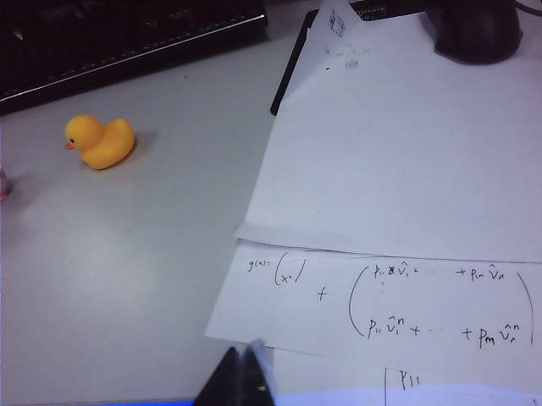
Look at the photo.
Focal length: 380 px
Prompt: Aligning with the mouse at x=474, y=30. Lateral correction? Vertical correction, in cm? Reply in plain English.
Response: About 16.5 centimetres to the right and 3.7 centimetres up.

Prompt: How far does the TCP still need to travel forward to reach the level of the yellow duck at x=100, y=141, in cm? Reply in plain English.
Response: About 23.5 centimetres along the axis.

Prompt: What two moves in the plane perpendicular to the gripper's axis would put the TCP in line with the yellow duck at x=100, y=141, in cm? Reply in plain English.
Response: The alignment correction needed for the yellow duck at x=100, y=141 in the gripper's own frame is 14.2 centimetres to the left and 4.4 centimetres down.

